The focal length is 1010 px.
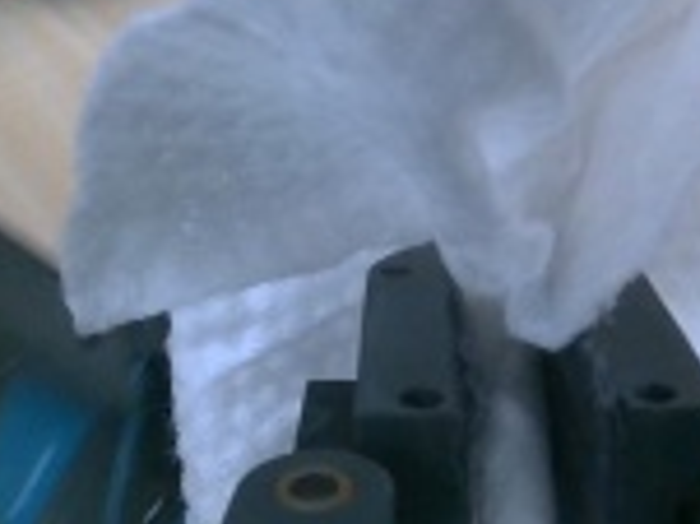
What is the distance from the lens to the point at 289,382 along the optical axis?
100 millimetres

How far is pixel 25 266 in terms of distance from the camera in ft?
0.481

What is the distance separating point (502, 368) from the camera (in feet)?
0.299

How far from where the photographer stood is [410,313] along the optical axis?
0.280ft

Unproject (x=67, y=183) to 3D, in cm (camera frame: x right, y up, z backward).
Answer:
(-6.2, 1.7, -22.6)

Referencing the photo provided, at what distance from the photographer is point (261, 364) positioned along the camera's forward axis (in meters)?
0.103

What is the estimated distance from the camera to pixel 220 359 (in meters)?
0.105

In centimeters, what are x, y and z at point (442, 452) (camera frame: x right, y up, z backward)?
(0.7, -1.3, -7.1)

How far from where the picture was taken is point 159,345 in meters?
0.148

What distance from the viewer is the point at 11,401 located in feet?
0.535

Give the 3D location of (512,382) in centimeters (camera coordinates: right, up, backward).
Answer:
(1.5, -1.1, -9.1)

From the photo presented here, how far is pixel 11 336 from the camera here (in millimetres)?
145
